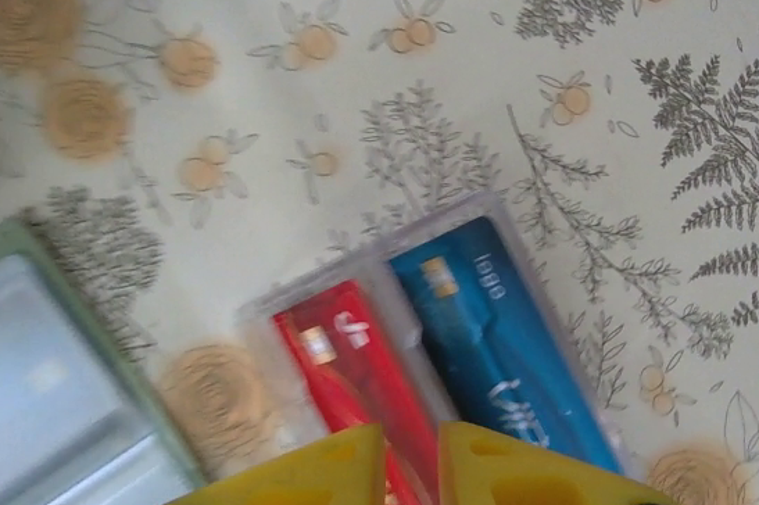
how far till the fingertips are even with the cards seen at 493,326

4.9 centimetres

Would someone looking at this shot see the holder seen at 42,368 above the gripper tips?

yes

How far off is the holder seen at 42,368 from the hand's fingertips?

13.8 centimetres

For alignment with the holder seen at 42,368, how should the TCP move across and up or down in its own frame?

11.5 centimetres to the left and 3.5 centimetres down

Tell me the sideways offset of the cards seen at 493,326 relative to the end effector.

2.2 centimetres to the right

